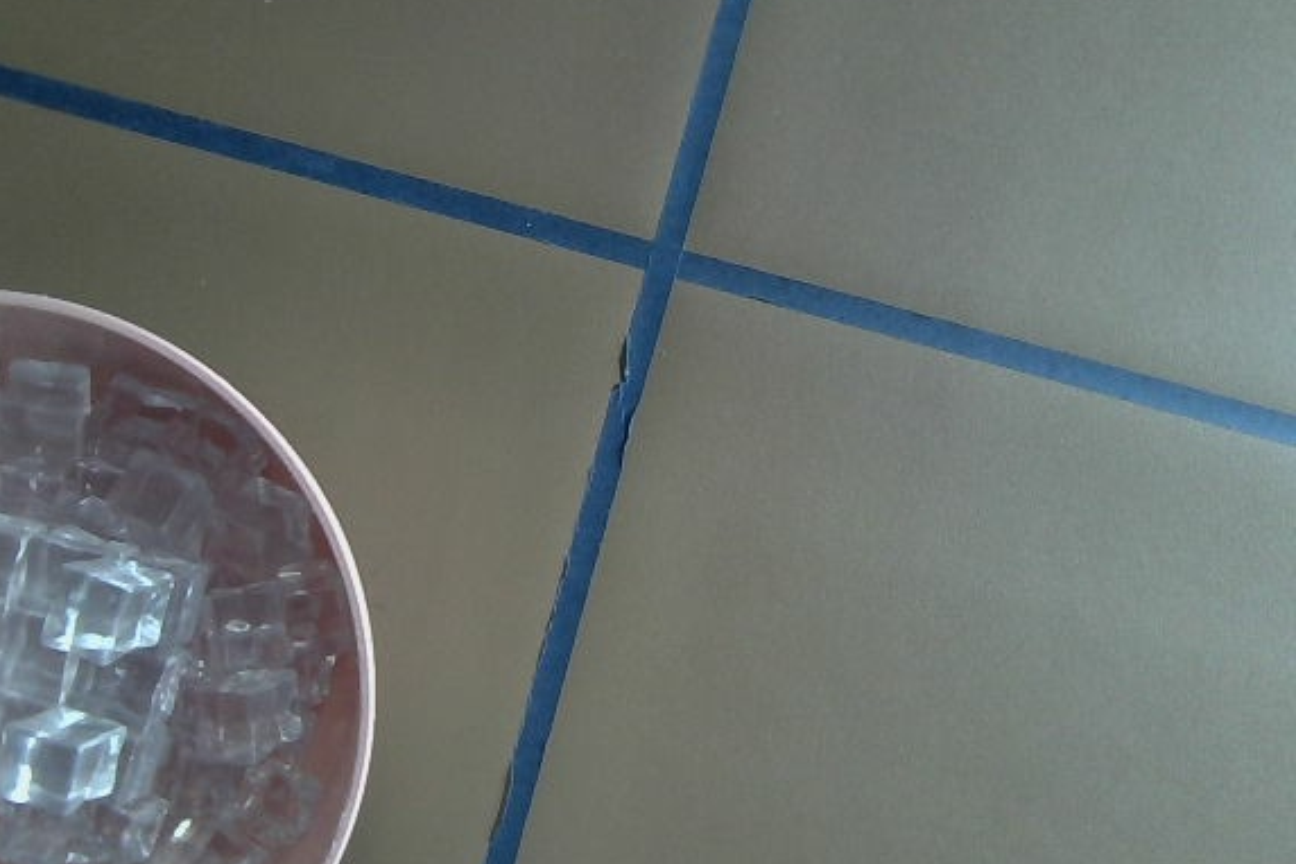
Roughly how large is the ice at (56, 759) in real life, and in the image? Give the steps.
Physical size ≈ 3.2 cm
Edges: (3, 747), (113, 772)
Size in pixels = √((113 - 3)² + (772 - 747)²) = 113 px
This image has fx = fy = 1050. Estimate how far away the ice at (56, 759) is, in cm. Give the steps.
Distance from the camera = focal length · physical size / size in pixels = 1050 · 3.2 / 113 = 29.7 cm
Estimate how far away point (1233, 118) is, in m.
0.356
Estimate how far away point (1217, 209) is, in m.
0.356
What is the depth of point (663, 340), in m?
0.353
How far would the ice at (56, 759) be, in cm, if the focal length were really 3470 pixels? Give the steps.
Distance from the camera = focal length · physical size / size in pixels = 3470 · 3.2 / 113 = 98.3 cm
